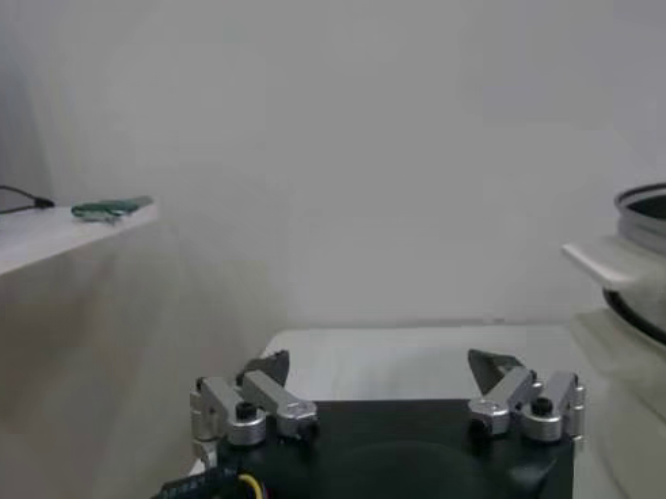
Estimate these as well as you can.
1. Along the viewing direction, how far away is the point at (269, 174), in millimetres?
637 mm
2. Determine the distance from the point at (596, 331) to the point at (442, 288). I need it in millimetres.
330 mm
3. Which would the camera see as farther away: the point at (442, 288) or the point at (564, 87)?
the point at (442, 288)
